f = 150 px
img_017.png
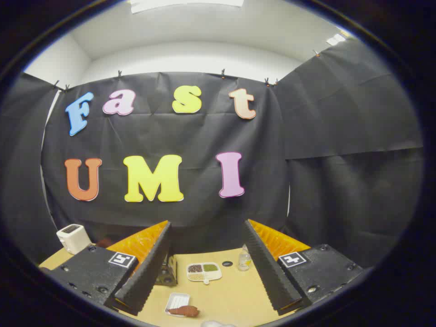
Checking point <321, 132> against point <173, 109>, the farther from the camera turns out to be point <173, 109>.
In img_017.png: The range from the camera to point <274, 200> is 90.7 cm.
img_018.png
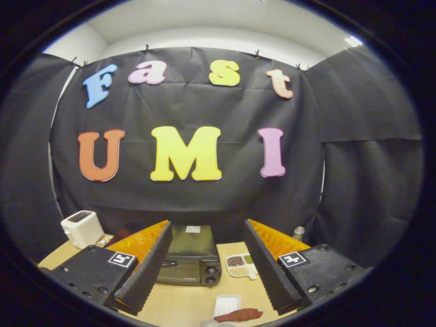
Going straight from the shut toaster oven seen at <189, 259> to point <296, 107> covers 104.4 cm.
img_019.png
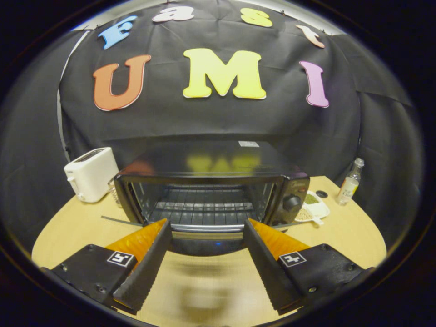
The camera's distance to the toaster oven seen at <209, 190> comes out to 43.2 cm.
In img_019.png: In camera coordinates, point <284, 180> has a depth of 21.3 cm.
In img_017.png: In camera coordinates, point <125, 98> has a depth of 74.9 cm.
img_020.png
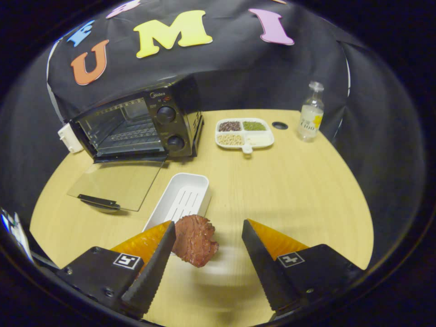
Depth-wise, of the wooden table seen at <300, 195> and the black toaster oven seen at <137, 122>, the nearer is the wooden table.
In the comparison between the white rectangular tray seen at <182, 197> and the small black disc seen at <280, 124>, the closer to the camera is the white rectangular tray.
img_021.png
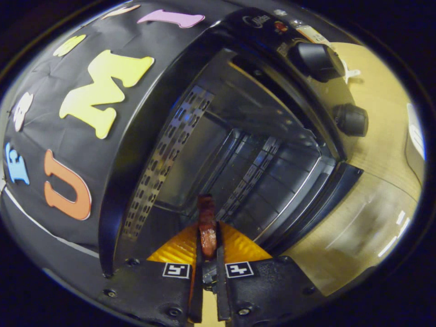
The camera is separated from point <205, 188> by 28.8 cm.
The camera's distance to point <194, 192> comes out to 29.6 cm.
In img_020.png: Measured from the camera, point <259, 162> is 33.0 cm away.
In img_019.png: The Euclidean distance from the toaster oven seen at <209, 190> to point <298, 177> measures 28.0 cm.
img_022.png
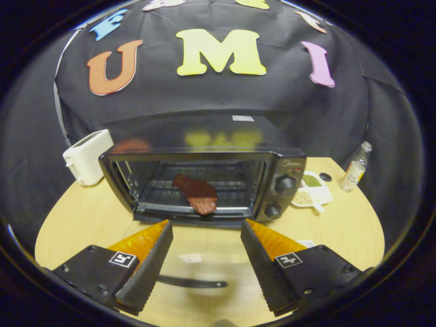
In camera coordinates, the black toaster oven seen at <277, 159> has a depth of 18.4 cm.
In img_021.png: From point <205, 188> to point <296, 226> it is 19.7 cm.
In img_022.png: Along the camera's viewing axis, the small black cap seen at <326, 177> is 41.9 cm out.
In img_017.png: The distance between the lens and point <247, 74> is 98.9 cm.
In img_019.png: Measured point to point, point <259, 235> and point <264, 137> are 58.8 cm apart.
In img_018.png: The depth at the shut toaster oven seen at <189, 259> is 29.2 cm.
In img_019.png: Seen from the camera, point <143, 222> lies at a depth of 26.1 cm.
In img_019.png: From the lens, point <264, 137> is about 63.2 cm away.
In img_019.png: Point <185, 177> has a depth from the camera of 20.7 cm.
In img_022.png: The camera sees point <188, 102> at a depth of 53.2 cm.
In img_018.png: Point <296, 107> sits 79.0 cm from the camera.
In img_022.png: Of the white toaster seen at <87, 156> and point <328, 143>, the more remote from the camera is point <328, 143>.
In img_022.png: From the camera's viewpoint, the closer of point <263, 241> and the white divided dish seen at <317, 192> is point <263, 241>.
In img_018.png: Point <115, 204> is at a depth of 60.3 cm.
